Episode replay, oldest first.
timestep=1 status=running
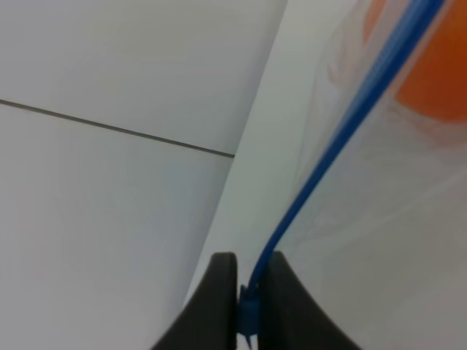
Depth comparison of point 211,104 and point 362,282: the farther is point 211,104.
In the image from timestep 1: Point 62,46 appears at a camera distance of 406 mm.
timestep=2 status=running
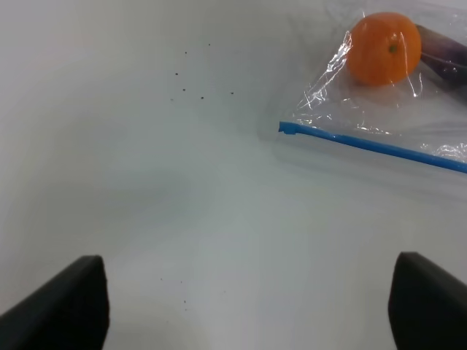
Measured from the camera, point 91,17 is 537 mm away.
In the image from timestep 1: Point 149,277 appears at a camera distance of 399 mm.
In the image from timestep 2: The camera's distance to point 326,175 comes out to 418 mm.
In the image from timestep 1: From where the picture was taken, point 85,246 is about 401 mm away.
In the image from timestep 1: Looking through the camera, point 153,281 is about 399 mm away.
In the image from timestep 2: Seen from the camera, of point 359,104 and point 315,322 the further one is point 359,104.
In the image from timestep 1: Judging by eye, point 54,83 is 406 mm from the camera.
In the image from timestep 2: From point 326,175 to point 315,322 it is 141 mm.
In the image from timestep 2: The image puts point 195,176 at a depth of 420 mm.
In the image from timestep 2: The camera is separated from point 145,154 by 435 mm.
